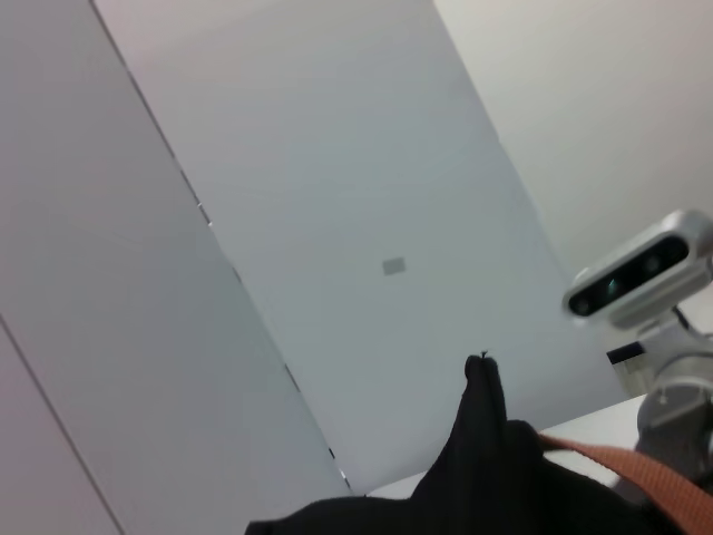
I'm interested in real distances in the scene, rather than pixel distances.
Say how far pixel (709, 46) is from pixel (377, 98).
Around 83.4 cm, point to point.
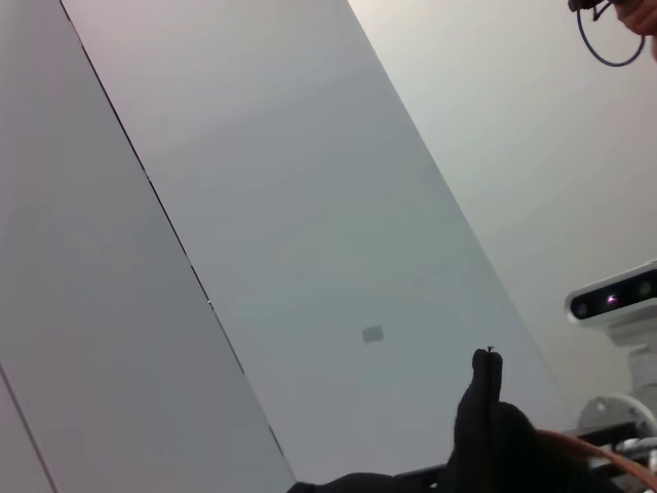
Say how far pixel (93, 316) is from pixel (120, 178).
Around 25.3 cm, point to point.
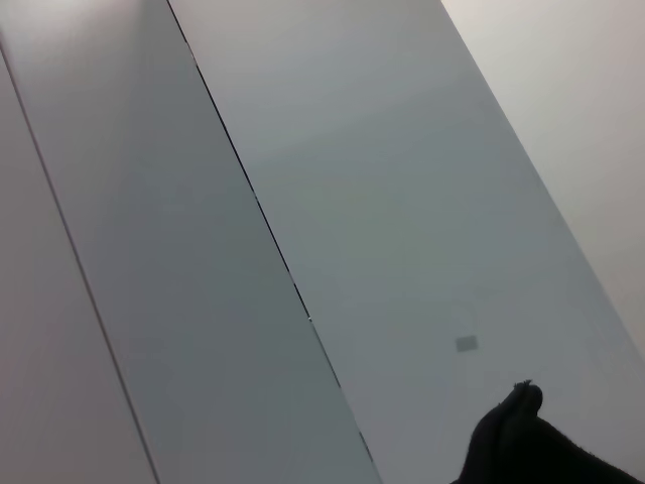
Say how far pixel (208, 464) is from pixel (270, 371).
Around 18.5 cm, point to point.
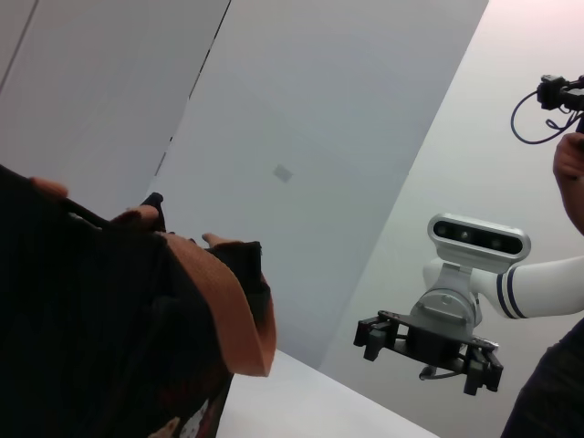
Say how far pixel (439, 126) is from pixel (335, 231).
Around 39.9 cm, point to point.
